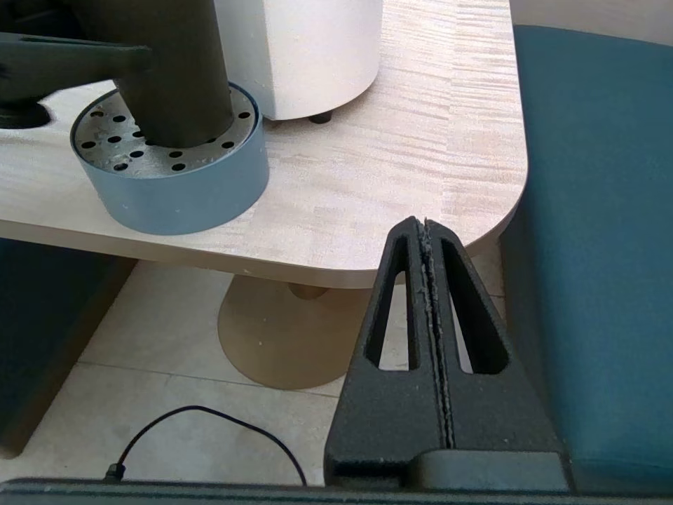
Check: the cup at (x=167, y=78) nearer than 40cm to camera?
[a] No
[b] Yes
[b]
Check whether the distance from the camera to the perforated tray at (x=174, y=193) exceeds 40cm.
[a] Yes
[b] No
[b]
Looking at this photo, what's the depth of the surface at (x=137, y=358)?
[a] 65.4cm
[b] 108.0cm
[b]
